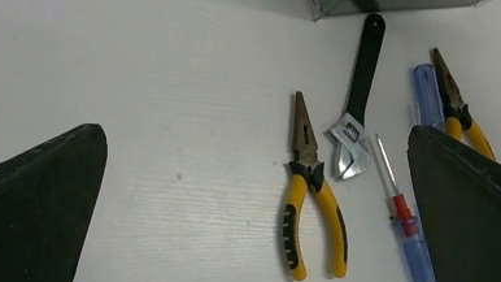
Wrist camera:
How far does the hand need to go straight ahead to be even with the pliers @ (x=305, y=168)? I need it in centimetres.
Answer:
approx. 13.6 cm
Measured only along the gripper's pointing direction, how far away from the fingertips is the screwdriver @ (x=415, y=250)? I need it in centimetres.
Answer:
approx. 8.8 cm
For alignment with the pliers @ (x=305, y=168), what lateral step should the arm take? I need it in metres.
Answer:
0.031 m right
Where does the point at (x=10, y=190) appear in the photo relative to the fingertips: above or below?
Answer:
below
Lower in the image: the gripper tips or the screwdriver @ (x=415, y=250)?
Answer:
the screwdriver @ (x=415, y=250)
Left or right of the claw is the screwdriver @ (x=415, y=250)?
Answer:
right
